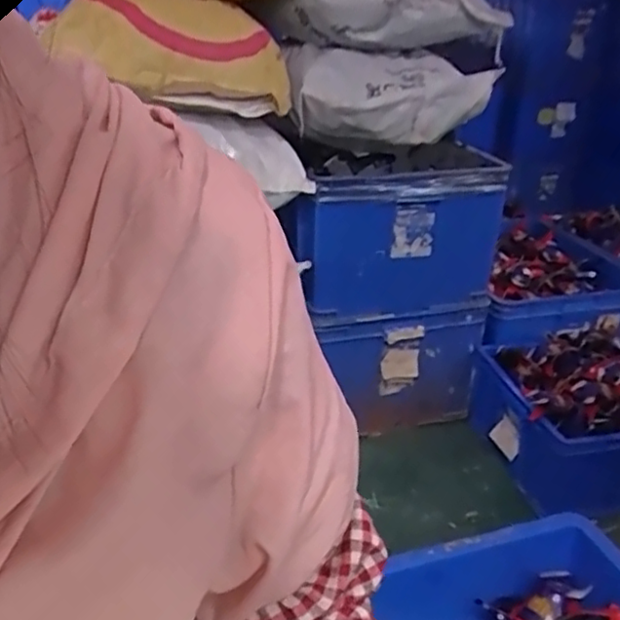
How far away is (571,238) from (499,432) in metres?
0.723

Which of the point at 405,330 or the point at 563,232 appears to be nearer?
the point at 405,330

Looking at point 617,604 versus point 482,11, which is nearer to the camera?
point 617,604

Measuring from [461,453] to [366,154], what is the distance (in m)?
0.757

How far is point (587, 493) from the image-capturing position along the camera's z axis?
54.21 inches

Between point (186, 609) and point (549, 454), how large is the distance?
1320 mm

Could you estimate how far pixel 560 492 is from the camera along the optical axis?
1.421 metres

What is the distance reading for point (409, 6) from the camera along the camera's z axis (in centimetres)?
116.5

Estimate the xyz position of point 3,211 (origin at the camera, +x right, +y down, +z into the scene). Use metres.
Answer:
(-0.079, -0.026, 0.169)

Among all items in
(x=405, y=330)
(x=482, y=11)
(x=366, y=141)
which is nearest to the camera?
(x=482, y=11)

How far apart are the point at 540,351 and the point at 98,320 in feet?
4.724

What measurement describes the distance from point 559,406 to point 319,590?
46.93 inches

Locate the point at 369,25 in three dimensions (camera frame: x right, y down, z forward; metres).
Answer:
(0.104, -0.491, 1.129)

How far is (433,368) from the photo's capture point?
1.603 metres

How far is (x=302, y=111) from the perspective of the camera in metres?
1.227

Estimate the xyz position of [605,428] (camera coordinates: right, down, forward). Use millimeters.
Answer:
(608, 244, 1343)

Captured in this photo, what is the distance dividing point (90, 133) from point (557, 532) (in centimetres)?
74.7

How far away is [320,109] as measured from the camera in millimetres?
1208

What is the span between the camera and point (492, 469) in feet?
4.971

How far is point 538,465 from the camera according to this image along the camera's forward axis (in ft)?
4.686

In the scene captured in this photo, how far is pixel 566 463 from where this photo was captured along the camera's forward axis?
1357 mm

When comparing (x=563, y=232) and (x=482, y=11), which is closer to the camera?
(x=482, y=11)

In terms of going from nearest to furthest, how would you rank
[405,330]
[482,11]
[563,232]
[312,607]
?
[312,607] → [482,11] → [405,330] → [563,232]
